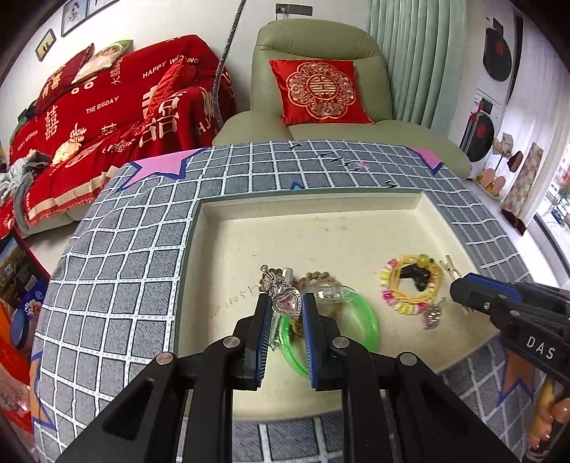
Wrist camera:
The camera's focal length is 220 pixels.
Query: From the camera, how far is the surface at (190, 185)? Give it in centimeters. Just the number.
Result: 30.2
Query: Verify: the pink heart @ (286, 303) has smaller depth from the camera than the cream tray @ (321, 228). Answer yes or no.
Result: Yes.
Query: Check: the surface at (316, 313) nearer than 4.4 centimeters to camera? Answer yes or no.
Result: No.
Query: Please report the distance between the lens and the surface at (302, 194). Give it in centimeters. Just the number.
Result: 24.1
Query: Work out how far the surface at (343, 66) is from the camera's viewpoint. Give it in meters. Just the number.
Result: 0.779
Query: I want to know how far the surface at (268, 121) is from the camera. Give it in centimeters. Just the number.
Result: 68.5
